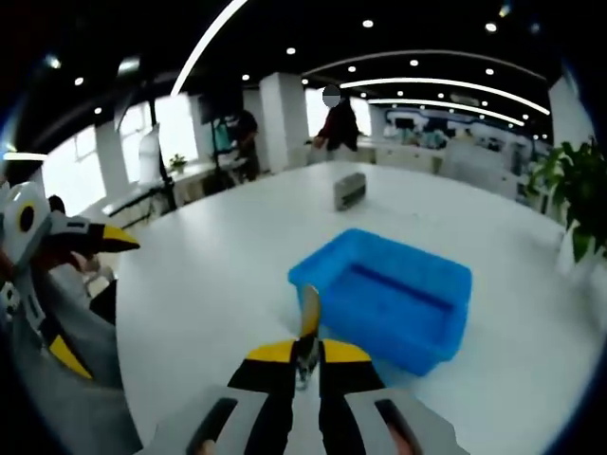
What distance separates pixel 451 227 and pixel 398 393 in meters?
0.43

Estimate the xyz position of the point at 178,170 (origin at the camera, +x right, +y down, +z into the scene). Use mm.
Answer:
(-2006, -1107, 2558)

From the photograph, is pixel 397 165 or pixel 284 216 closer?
pixel 284 216

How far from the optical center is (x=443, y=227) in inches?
14.05

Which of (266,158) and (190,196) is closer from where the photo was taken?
(190,196)

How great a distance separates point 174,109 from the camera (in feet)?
9.42

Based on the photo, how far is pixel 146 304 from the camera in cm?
22.5

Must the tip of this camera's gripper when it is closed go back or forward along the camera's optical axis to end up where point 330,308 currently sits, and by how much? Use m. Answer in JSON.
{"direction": "forward", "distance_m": 0.051}

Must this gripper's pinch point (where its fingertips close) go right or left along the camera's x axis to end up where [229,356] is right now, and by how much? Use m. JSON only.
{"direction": "left", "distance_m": 0.081}

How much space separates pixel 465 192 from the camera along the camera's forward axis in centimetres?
57.5

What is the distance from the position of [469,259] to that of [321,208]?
1.161 ft

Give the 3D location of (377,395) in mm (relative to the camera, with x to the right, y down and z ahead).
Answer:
(24, 52, 49)

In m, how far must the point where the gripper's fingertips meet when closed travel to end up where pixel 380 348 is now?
0.07

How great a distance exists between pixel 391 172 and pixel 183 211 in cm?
89.4

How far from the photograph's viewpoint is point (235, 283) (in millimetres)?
268

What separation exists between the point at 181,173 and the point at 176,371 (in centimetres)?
275.8

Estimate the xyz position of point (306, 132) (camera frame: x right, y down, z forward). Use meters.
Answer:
(0.005, -2.320, 3.865)

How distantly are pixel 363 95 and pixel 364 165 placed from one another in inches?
211.95

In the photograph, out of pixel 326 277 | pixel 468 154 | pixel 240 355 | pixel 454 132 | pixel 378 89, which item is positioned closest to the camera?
pixel 240 355

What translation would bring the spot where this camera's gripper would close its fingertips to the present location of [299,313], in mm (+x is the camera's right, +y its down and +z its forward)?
(-12, 20, 91)

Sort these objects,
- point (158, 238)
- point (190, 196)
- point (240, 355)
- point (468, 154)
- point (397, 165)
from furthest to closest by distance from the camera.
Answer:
point (190, 196)
point (397, 165)
point (468, 154)
point (158, 238)
point (240, 355)

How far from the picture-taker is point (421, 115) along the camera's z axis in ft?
12.84

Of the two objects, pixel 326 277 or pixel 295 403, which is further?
pixel 326 277

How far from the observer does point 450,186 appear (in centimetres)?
64.5

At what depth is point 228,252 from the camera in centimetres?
34.4

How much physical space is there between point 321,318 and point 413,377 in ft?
0.36

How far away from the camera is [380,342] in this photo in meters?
0.15
